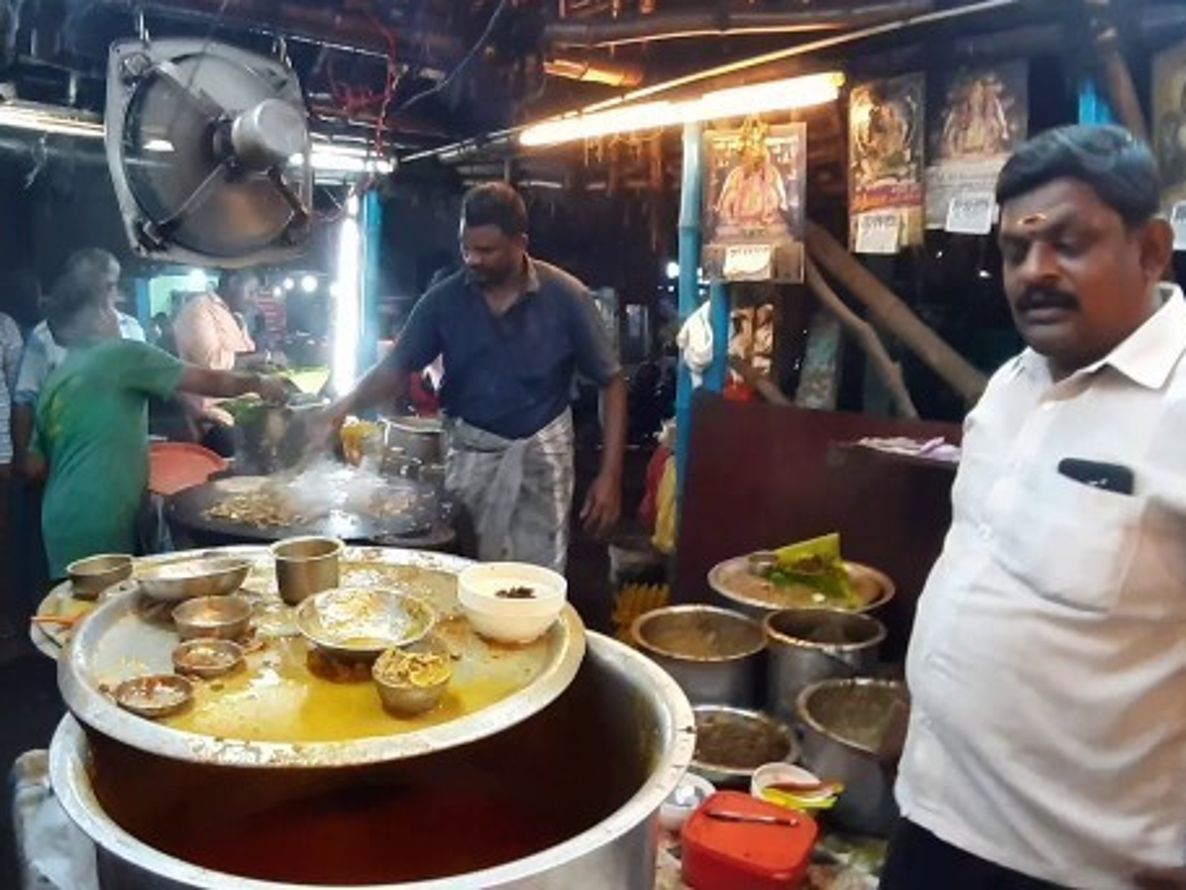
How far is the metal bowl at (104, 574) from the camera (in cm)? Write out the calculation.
Edge pixels: (66, 576), (134, 558)
True size ≈ 21.9 cm
Apparent size = sqrt((134 - 66)^2 + (576 - 558)^2) = 70 px
Focal length ≈ 930 px
Depth = focal length * true size / apparent size = 930 * 21.9 / 70 = 291.0 cm
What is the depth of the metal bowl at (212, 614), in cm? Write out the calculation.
Edge pixels: (171, 615), (253, 615)
True size ≈ 20.8 cm
Apparent size = 253 - 171 = 82 px
Depth = focal length * true size / apparent size = 930 * 20.8 / 82 = 235.9 cm
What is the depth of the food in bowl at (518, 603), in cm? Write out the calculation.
Edge pixels: (457, 600), (567, 600)
True size ≈ 26.8 cm
Apparent size = 567 - 457 = 110 px
Depth = focal length * true size / apparent size = 930 * 26.8 / 110 = 226.6 cm
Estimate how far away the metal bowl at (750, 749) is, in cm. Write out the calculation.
Edge pixels: (694, 746), (797, 746)
True size ≈ 36.4 cm
Apparent size = 797 - 694 = 103 px
Depth = focal length * true size / apparent size = 930 * 36.4 / 103 = 328.7 cm
